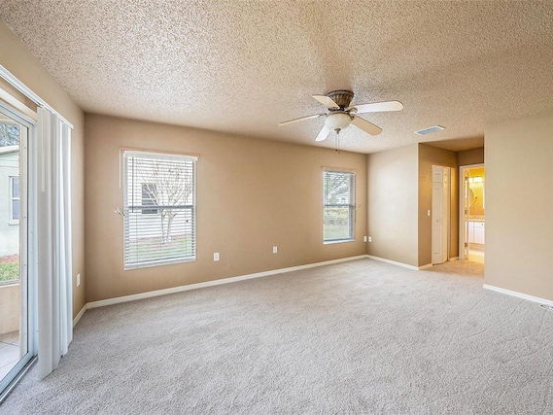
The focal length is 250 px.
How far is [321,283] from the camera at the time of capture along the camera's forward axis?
4032mm

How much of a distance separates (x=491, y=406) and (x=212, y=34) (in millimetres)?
3072

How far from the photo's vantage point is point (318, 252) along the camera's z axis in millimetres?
5115

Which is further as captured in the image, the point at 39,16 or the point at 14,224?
the point at 14,224

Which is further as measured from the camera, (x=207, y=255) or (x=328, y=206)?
(x=328, y=206)

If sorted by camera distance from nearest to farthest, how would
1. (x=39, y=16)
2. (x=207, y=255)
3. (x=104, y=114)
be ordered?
(x=39, y=16) < (x=104, y=114) < (x=207, y=255)

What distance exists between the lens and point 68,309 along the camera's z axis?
2.33 metres

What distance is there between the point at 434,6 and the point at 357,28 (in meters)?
0.45

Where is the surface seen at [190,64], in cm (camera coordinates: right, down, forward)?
(-72, -120, 209)

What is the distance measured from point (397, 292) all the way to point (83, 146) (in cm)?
470

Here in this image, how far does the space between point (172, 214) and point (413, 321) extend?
11.2ft

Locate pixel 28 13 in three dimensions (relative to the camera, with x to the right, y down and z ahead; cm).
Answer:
(-150, -118, 154)

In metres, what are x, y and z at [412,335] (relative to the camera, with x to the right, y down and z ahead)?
(1.35, 1.27, 2.40)

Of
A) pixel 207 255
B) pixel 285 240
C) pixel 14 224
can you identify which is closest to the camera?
pixel 14 224

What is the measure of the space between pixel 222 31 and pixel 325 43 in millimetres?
733

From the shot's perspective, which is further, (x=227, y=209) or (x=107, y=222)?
(x=227, y=209)

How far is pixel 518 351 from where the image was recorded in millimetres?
2111

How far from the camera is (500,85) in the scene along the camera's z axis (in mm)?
2378

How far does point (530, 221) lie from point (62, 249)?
5.39 metres

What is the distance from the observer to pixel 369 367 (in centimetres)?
195

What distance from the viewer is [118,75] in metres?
2.29

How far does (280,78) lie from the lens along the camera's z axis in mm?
2308

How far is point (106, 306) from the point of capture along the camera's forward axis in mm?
3238
